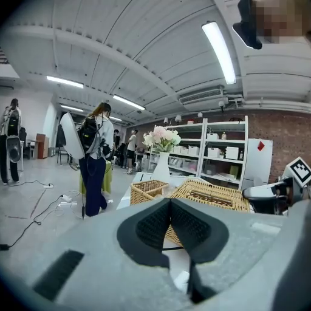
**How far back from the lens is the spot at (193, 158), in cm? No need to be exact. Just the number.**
260

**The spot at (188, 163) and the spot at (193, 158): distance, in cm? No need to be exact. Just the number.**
33

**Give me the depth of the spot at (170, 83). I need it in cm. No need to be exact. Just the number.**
214

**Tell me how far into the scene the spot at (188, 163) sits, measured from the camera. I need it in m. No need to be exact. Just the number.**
2.38

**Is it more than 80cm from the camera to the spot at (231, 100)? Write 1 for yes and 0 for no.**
1

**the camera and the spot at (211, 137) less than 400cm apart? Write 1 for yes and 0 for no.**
1

